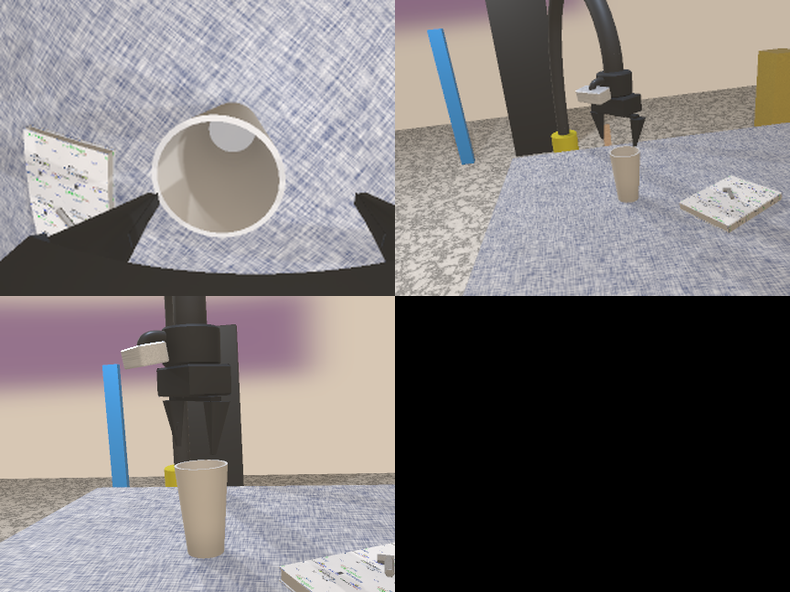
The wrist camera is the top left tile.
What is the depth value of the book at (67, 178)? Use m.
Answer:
0.273 m
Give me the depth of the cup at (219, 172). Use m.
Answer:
0.203 m
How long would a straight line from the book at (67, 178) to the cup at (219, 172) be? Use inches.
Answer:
6.8 in
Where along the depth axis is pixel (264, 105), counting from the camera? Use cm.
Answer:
22.5 cm
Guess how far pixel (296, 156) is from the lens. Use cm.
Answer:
23.3 cm
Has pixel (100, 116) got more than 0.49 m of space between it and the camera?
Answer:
no
